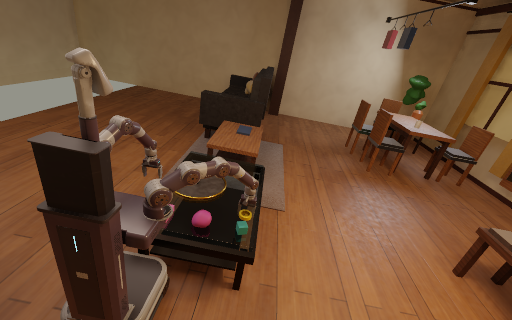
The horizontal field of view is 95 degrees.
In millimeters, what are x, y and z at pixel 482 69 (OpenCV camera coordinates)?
(4175, -1668, 4340)

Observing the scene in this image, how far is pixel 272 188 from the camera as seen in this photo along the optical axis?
2.854m

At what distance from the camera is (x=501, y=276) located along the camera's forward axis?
2.080 metres

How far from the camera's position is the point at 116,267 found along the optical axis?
95.8 cm

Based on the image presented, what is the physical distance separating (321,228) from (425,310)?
0.968 meters

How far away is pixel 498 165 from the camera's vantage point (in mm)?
3710

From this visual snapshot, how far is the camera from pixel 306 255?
2.028 metres

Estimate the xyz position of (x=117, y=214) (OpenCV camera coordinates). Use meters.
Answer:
(-0.521, 0.205, 0.886)

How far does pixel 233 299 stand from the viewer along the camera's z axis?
1574mm

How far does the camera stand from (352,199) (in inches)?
117.71

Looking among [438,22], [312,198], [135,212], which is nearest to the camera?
[135,212]

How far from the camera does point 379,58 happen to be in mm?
5451

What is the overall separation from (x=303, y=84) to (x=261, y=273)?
197.75 inches

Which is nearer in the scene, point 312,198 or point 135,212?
point 135,212

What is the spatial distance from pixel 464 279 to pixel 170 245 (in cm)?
253.7

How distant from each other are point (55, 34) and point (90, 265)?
6609mm

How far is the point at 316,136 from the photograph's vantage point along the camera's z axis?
16.530 feet

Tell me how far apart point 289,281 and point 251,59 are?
5.179 metres

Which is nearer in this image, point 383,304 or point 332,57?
point 383,304

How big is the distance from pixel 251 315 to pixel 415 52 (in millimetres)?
6303

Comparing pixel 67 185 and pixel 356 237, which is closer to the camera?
pixel 67 185

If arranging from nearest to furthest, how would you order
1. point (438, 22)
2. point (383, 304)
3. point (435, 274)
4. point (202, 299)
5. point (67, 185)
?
point (67, 185) → point (202, 299) → point (383, 304) → point (435, 274) → point (438, 22)

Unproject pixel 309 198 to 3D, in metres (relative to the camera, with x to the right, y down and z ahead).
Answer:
(0.644, 0.464, 2.835)
